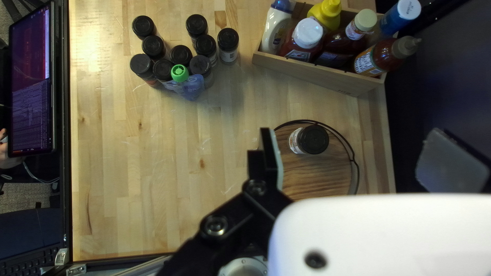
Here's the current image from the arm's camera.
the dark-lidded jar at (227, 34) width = 3.9 cm.
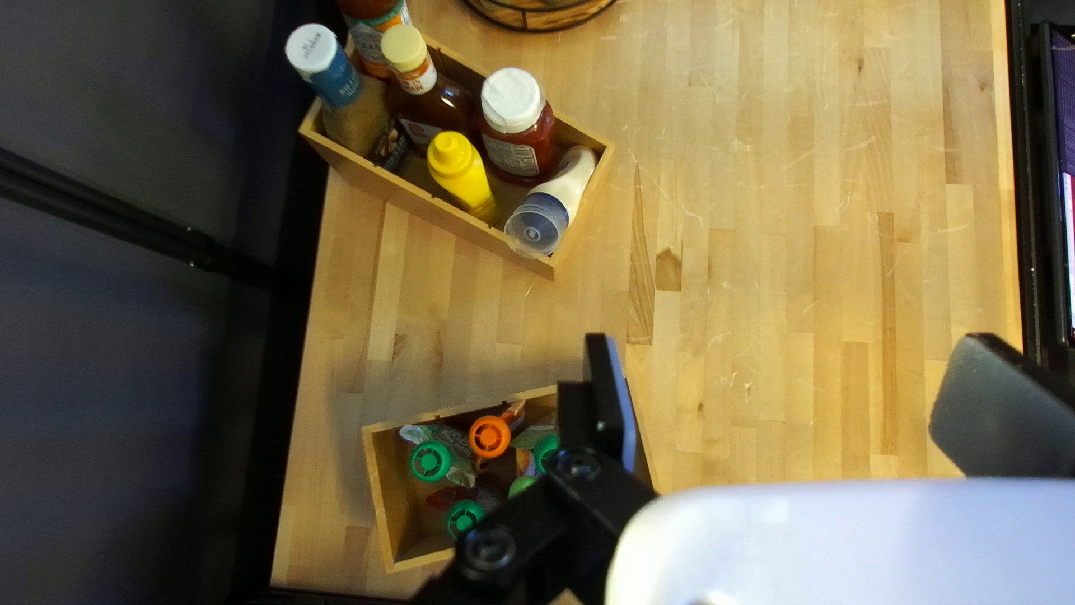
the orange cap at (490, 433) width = 3.2 cm.
